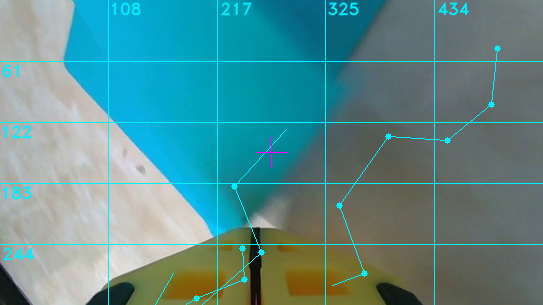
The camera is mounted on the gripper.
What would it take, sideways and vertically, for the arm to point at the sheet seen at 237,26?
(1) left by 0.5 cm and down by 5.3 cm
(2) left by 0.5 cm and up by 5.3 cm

2

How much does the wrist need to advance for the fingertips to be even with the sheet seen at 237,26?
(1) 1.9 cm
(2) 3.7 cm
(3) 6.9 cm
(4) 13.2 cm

1

